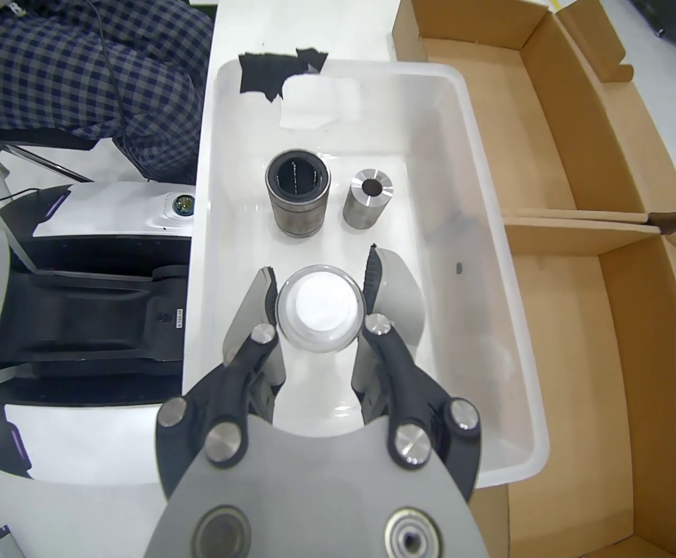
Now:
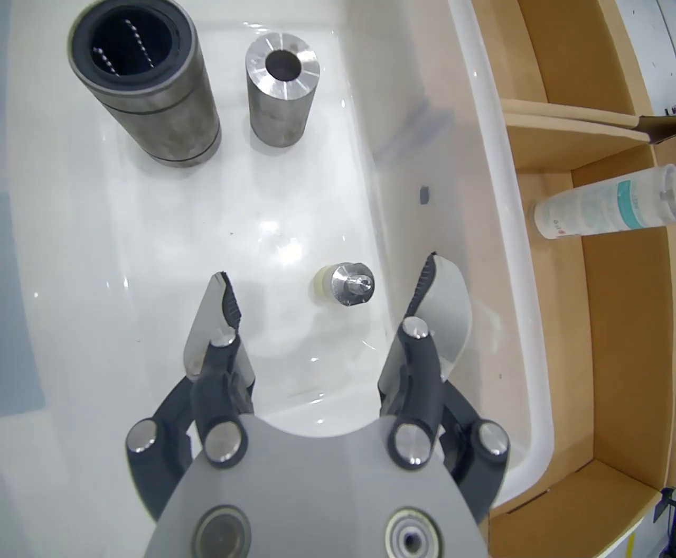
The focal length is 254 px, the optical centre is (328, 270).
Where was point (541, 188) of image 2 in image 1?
[569, 270]
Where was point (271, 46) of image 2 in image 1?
[367, 176]
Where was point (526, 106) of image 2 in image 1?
[537, 210]
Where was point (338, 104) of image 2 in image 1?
[402, 202]
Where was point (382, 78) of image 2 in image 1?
[433, 190]
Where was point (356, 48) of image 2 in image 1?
[416, 168]
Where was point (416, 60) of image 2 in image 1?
[455, 186]
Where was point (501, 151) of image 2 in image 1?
[505, 246]
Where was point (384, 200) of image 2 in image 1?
[432, 269]
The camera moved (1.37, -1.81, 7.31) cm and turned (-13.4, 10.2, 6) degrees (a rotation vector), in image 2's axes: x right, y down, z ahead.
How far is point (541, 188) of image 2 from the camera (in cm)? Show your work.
Same point in image 1: (569, 270)
Lens distortion: too large to triangulate
Depth ≈ 22.4 cm
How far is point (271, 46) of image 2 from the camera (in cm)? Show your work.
Same point in image 1: (367, 176)
Lens distortion: too large to triangulate
Depth ≈ 12.5 cm
